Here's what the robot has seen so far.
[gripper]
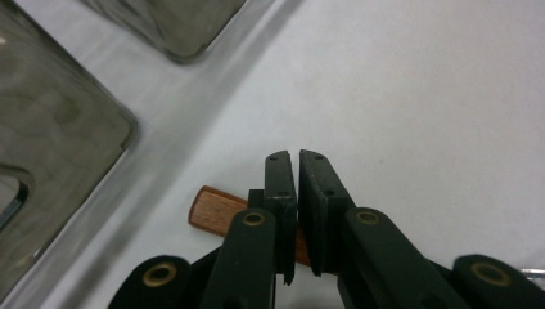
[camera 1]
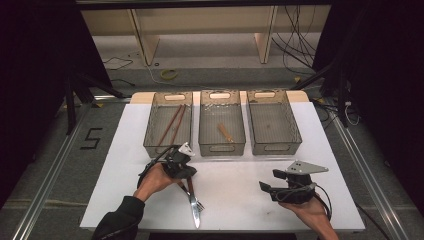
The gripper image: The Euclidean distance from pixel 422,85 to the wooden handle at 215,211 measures 11.3 centimetres.
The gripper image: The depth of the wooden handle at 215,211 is 11.1 centimetres.
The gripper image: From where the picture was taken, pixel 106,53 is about 12.9 centimetres away.
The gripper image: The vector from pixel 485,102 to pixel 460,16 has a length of 4.9 centimetres.
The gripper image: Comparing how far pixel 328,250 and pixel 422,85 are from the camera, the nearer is pixel 328,250.
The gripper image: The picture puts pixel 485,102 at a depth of 13.4 centimetres.
